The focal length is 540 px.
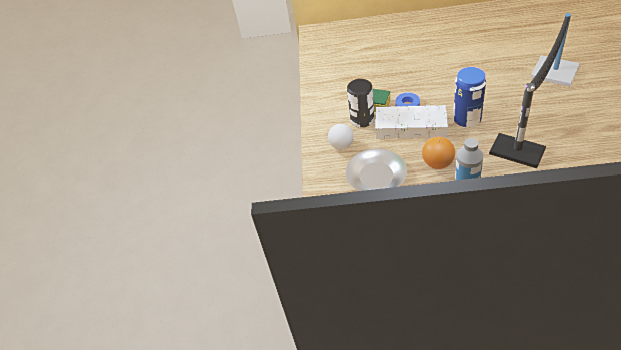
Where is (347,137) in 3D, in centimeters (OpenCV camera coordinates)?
(9.3, -9.4, 134.9)

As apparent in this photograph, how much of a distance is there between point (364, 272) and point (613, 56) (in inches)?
45.14

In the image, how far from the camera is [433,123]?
1.357 m

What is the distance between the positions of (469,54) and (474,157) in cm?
53.5

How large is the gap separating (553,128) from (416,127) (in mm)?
345

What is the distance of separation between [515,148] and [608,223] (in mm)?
574

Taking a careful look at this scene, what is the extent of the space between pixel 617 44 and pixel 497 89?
1.330ft

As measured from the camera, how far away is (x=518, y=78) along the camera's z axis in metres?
1.489

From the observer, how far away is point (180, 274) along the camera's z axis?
7.510 feet

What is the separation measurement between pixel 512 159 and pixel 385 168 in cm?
30.4

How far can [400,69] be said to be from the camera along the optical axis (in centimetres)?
158.7

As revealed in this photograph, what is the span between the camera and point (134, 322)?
216.5cm

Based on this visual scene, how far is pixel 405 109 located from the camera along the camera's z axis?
1.406 meters

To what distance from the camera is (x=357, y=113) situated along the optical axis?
139.9cm

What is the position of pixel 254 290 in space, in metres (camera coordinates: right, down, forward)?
(-0.223, 0.463, 2.188)

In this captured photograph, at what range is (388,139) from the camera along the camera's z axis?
4.579 ft

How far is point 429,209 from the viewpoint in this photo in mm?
703

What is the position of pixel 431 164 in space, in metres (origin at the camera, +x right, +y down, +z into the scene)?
(0.288, -0.024, 1.274)
